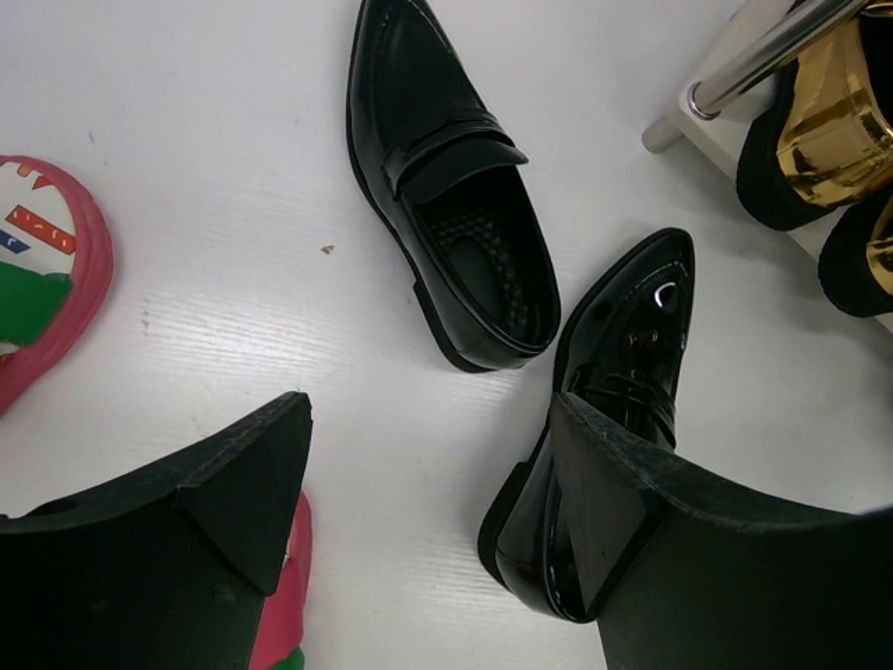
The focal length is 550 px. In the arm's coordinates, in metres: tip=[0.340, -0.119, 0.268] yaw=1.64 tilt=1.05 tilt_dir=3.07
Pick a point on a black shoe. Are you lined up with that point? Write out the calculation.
Black shoe: at (433, 157)
Spot straight below the gripper: (359, 415)
Gap right in the image ≈ 0.037 m
Gap up in the image ≈ 0.160 m
Image right, in the arm's axes = (cos(yaw), sin(yaw)) = (cos(1.64), sin(1.64)) = (-0.069, 0.998)
Image up, in the arm's axes = (-sin(yaw), cos(yaw)) = (-0.998, -0.069)
Move = gap right * image right + gap up * image up = 0.037 * (-0.069, 0.998) + 0.160 * (-0.998, -0.069) = (-0.162, 0.026) m
New position = tip + move = (0.340, -0.119) + (-0.162, 0.026) = (0.178, -0.093) m
Length of the move = sqrt((-0.162)^2 + 0.026^2) = 0.164 m
Lined up (within 0.02 m)? 0.164 >= 0.02, so no
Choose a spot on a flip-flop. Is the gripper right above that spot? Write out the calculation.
Flip-flop: at (57, 261)
Spot straight below the gripper: (359, 415)
Gap right in the image ≈ -0.187 m
Gap up in the image ≈ 0.093 m
Image right, in the arm's axes = (cos(yaw), sin(yaw)) = (cos(1.64), sin(1.64)) = (-0.069, 0.998)
Image up, in the arm's axes = (-sin(yaw), cos(yaw)) = (-0.998, -0.069)
Move = gap right * image right + gap up * image up = -0.187 * (-0.069, 0.998) + 0.093 * (-0.998, -0.069) = (-0.080, -0.193) m
New position = tip + move = (0.340, -0.119) + (-0.080, -0.193) = (0.260, -0.312) m
Length of the move = sqrt((-0.080)^2 + (-0.193)^2) = 0.209 m
Lined up (within 0.02 m)? 0.209 >= 0.02, so no
